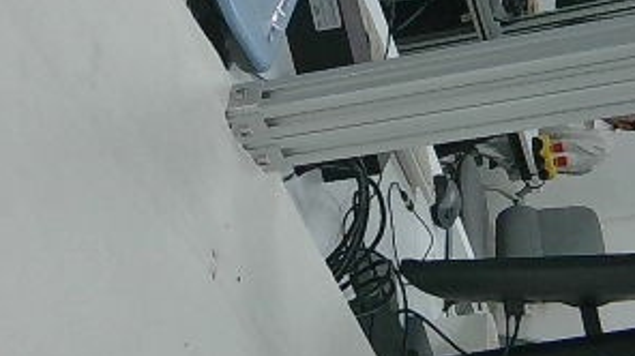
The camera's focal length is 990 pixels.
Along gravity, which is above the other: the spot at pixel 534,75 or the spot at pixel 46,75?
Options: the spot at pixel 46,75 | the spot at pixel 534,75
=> the spot at pixel 534,75
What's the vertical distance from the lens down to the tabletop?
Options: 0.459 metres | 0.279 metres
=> 0.279 metres
